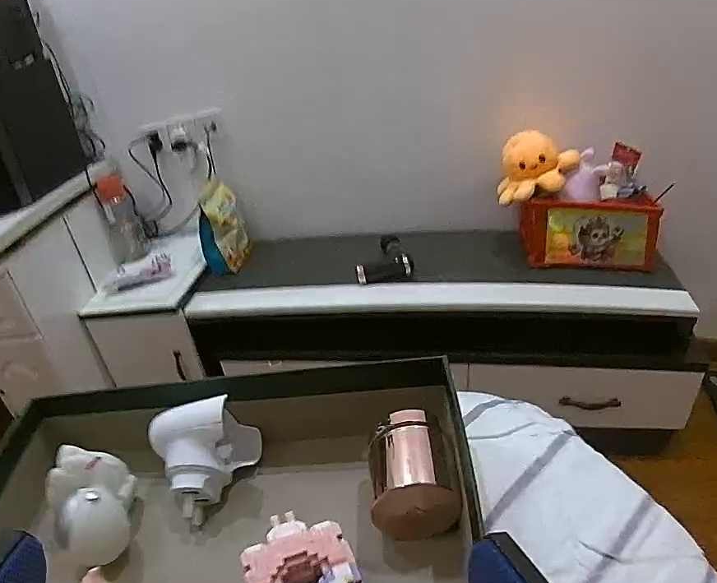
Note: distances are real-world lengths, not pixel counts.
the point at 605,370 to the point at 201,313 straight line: 92 centimetres.
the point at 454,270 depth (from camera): 114 centimetres.
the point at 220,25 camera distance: 113 centimetres.
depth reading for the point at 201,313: 112 centimetres.
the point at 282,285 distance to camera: 117 centimetres.
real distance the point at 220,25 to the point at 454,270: 83 centimetres.
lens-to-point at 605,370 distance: 102 centimetres.
